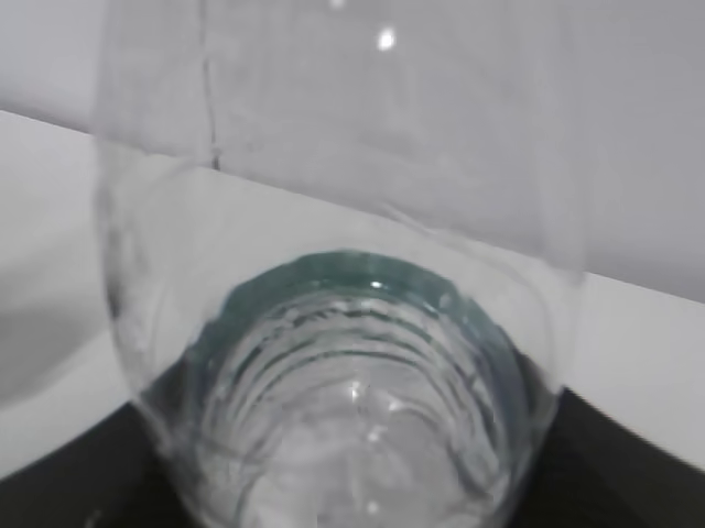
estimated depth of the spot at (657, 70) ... 27.8 cm
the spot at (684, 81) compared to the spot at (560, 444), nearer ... the spot at (560, 444)
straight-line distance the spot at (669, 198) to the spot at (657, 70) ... 7.8 cm
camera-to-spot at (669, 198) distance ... 31.7 cm
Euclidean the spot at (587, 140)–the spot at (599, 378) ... 14.0 cm
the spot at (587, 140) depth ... 32.4 cm
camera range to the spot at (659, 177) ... 31.3 cm
